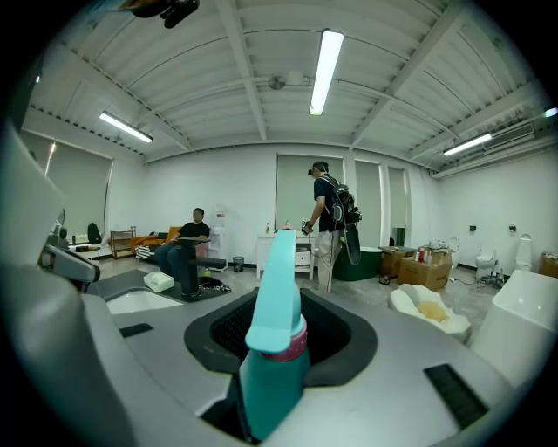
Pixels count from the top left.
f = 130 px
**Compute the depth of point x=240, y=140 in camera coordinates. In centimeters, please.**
258.3 centimeters

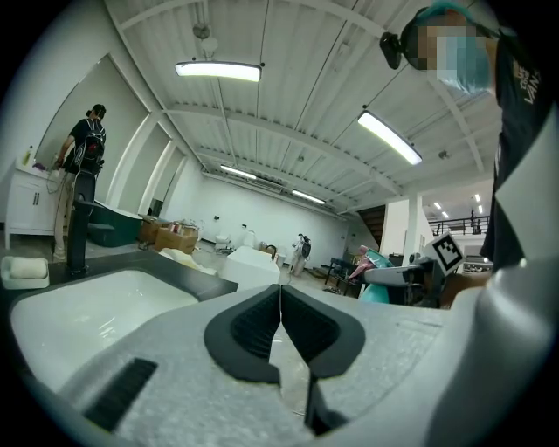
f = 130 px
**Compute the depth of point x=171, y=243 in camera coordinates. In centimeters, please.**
219.3 centimeters

